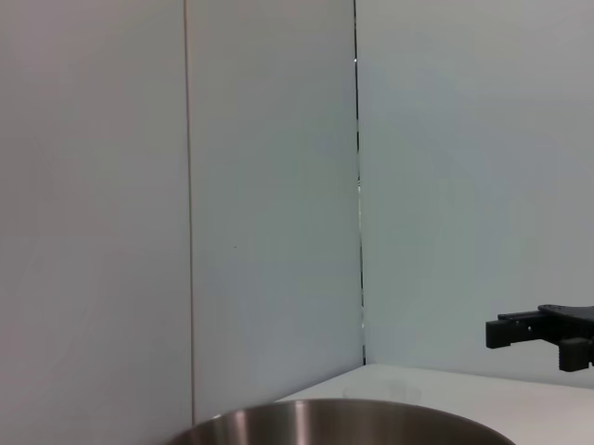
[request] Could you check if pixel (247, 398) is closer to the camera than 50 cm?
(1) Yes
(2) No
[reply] (2) No
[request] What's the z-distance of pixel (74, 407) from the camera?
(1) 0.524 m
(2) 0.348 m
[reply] (1) 0.524 m
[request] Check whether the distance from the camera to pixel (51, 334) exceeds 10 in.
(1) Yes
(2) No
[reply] (1) Yes
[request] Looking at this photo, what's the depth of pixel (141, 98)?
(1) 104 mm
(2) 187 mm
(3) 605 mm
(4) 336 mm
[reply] (3) 605 mm
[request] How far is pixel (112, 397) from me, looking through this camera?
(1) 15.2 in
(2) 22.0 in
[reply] (2) 22.0 in
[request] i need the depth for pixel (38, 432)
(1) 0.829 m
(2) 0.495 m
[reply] (2) 0.495 m
